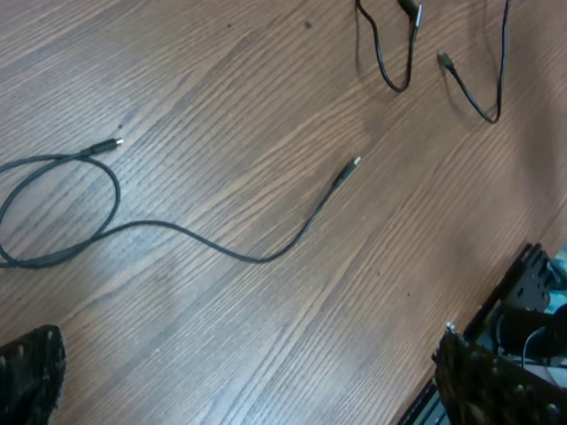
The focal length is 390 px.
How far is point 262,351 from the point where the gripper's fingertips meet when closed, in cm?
34.8

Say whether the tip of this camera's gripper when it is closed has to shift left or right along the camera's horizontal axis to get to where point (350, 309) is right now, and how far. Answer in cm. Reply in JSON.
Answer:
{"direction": "right", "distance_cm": 8.8}

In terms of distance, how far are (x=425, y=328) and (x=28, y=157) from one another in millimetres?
506

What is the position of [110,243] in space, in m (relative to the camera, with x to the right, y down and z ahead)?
(-0.169, 0.030, 0.362)

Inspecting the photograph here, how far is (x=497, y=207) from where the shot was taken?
0.602m

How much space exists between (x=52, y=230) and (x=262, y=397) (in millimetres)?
277

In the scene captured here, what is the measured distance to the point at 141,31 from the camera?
0.391 metres

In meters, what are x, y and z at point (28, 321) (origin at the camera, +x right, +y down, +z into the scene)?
(-0.229, 0.098, 0.327)

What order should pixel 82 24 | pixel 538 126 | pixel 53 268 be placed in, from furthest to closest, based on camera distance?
pixel 538 126 > pixel 82 24 > pixel 53 268

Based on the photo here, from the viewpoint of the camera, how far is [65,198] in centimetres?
34.8

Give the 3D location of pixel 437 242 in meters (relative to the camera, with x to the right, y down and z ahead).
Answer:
(0.211, 0.041, 0.543)

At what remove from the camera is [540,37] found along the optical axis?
0.686m

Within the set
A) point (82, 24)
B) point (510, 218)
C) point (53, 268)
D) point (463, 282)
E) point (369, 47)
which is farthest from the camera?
point (510, 218)

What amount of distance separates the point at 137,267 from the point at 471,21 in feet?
2.000

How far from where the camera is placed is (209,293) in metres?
0.401

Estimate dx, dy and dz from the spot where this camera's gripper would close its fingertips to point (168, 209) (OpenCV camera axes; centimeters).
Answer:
(-11.1, -3.7, 29.4)

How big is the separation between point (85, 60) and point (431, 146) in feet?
1.473

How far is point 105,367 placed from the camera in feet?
1.153

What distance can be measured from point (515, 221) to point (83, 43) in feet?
2.089

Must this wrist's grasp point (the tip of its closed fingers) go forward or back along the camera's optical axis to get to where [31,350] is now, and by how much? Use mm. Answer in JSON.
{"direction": "back", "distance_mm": 18}

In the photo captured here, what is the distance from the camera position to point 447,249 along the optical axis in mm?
550

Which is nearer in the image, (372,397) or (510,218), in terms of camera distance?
(372,397)

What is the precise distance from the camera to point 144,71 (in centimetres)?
38.9

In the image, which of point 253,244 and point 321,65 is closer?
point 253,244

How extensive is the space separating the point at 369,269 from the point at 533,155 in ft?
1.237

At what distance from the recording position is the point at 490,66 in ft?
2.044

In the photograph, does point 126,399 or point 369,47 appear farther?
point 369,47
